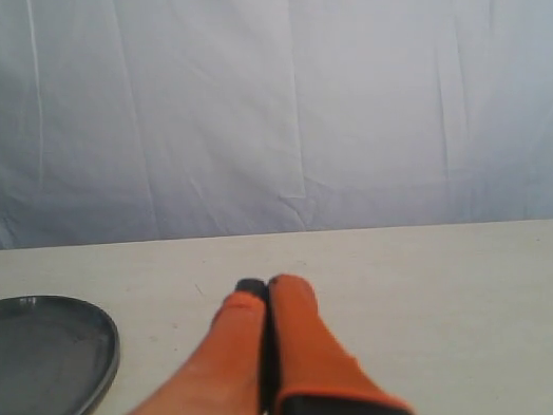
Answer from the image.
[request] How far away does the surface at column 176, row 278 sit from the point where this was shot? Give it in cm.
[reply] 62.4 centimetres
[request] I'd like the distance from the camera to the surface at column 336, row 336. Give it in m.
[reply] 0.501 metres
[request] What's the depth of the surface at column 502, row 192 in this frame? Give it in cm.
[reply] 82.7 centimetres
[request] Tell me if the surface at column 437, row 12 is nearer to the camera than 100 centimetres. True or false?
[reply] true
